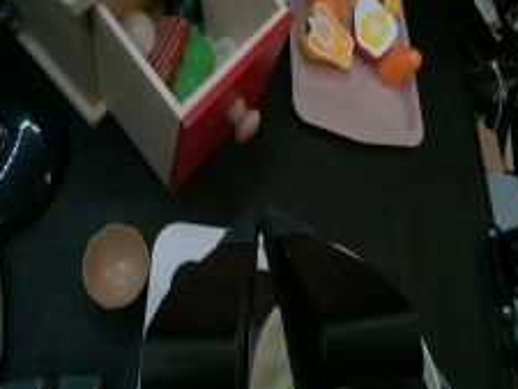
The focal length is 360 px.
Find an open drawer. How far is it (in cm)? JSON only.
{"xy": [185, 51], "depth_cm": 29.8}
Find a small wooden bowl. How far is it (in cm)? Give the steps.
Pixel: (116, 263)
Opposite edges: (83, 258), (146, 274)
Span in pixels = sqrt((146 - 83)**2 + (274 - 258)**2) = 65 px
Actual span ~ 4.1 cm
Distance = focal length * actual span / span in pixels = 360 * 4.1 / 65 = 22.7 cm
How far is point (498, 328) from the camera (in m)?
0.337
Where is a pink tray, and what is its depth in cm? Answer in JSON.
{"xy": [357, 104], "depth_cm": 38.6}
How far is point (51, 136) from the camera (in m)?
0.277
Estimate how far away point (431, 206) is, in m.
0.367
